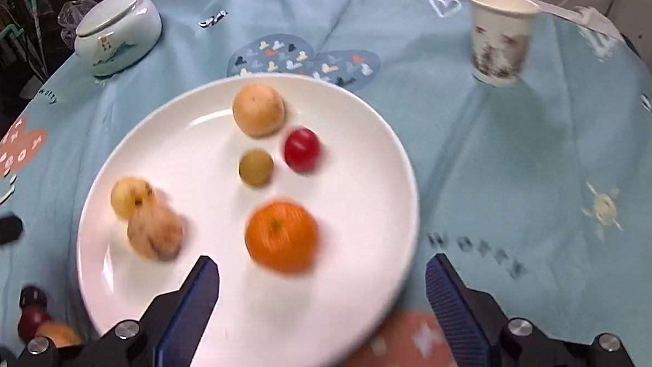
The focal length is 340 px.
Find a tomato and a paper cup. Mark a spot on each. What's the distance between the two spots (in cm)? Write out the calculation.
Tomato: at (302, 149), depth ~ 24.7 cm
Paper cup: at (501, 17), depth ~ 24.3 cm
Offset in the image plane ~ 20.6 cm
Depth offset = 24.7 - 24.3 = 0.4 cm
Straight-line distance = sqrt(offset in the image plane**2 + depth offset**2) = sqrt(20.6**2 + 0.4**2) = 20.6 cm
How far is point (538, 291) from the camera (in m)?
0.180
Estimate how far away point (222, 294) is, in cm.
20.5
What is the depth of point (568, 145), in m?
0.241
